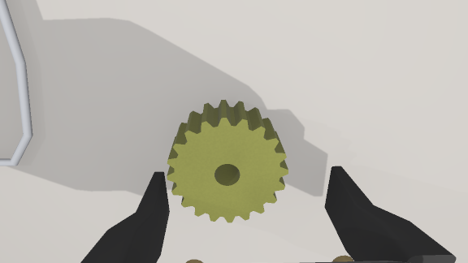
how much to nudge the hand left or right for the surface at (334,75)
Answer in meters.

0.030m right.

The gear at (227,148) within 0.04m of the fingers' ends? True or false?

True.

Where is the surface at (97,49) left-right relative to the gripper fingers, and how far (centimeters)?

5.3cm left.

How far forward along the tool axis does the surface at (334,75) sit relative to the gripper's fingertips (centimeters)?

About 0.8cm.

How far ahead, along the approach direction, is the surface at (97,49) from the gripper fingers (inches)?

About 0.4in.

